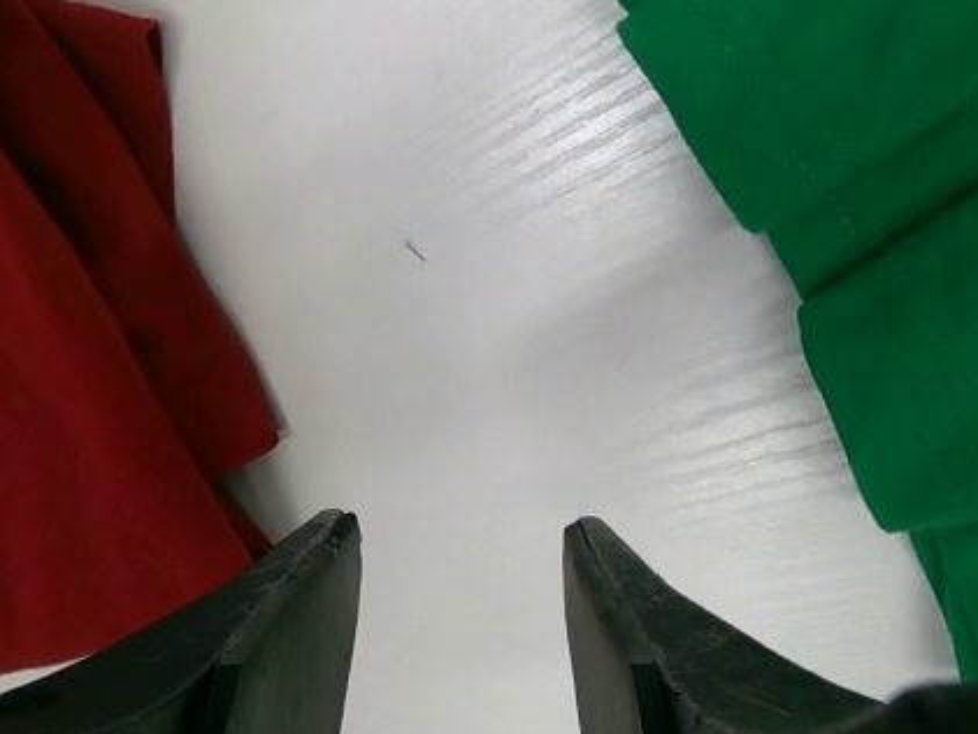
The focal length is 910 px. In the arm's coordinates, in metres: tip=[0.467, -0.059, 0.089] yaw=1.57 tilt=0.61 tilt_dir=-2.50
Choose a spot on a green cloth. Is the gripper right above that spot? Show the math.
Green cloth: pixel (939, 70)
Where the gripper would land: (583, 379)
Offset right in the picture ≈ 0.063 m
Offset up in the picture ≈ 0.068 m
Picture right, in the arm's axes = (cos(yaw), sin(yaw)) = (cos(1.57), sin(1.57)) = (0.001, 1.000)
Picture up, in the arm's axes = (-sin(yaw), cos(yaw)) = (-1.000, 0.001)
Move = offset right × picture right + offset up × picture up = 0.063 × (0.001, 1.000) + 0.068 × (-1.000, 0.001) = (-0.068, 0.063) m
New position = tip + move = (0.467, -0.059) + (-0.068, 0.063) = (0.399, 0.004) m
Length of the move = √((-0.068)² + 0.063²) = 0.093 m
Lined up (within 0.02 m)? 0.093 ≥ 0.02, so no
